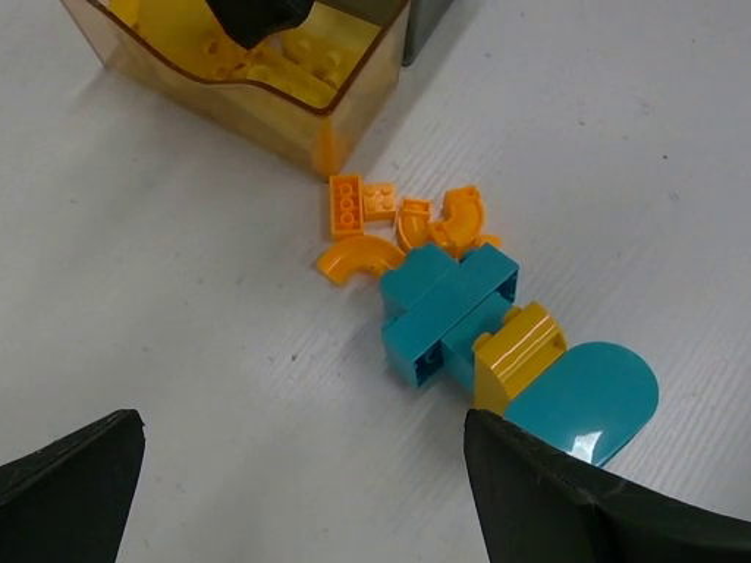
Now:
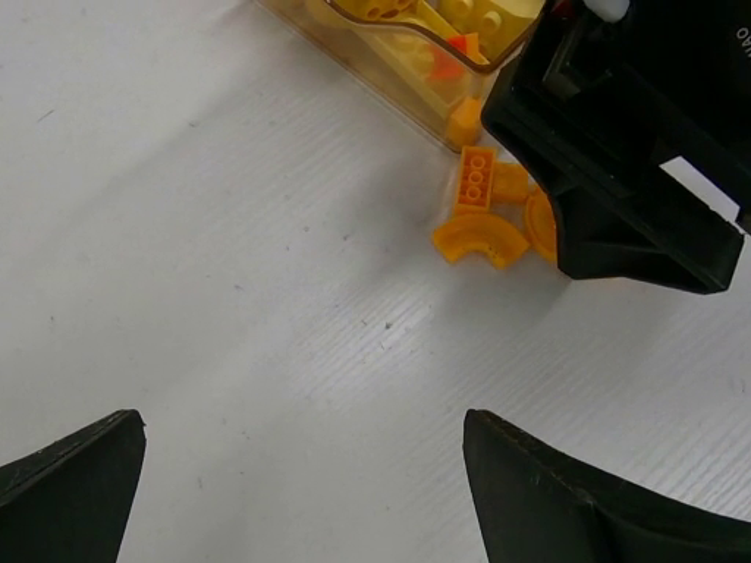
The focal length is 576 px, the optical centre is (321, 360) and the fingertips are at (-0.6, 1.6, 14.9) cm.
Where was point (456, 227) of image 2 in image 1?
[338, 253]
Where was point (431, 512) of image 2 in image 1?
[382, 520]
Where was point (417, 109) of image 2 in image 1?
[282, 147]
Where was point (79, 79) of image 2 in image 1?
out of view
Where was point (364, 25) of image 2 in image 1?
[214, 85]
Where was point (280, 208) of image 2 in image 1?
[173, 266]
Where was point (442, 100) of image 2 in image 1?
[302, 136]
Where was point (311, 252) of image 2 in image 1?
[209, 302]
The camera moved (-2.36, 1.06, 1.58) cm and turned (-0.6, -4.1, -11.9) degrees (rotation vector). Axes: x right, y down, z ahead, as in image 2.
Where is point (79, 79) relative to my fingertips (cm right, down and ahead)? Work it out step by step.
In image 1: out of view, so can't triangulate
Depth ~ 30.9 cm
Right of the camera ~ -13.1 cm
Down from the camera ~ -15.2 cm
Offset = (right, down, depth) - fingertips = (-13.1, -15.2, 30.9) - (-0.6, 1.6, 14.9) = (-12.5, -16.8, 16.0) cm
Between the fingers? no
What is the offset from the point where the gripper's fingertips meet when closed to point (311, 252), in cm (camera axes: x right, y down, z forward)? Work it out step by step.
In image 1: (209, 302)
Lens distortion: small
Without the rotation = (209, 302) rotated by (0.6, 4.1, 11.9) degrees = (266, 279)
Disparity in x = 266 - 311 = -45 px
Pixels from centre = 266 - 321 = -55 px
Depth = (focal length * move right - pixels from centre * move ahead) / disparity = (576 * (-2.36) - (-55) * 1.58) / (-45) = (-1359.36 - (-86.9)) / (-45) = -1272.46 / (-45) = 28.3 cm
Right of the camera = (x - centre x) * depth / focal length = (311 - 321) * 28.3 / 576 = -0.5 cm
Down from the camera = (y - centre y) * depth / focal length = (252 - 360) * 28.3 / 576 = -5.3 cm
Offset = (right, down, depth) - fingertips = (-0.5, -5.3, 28.3) - (-0.6, 1.6, 14.9) = (0.1, -6.9, 13.4) cm
Between the fingers? no
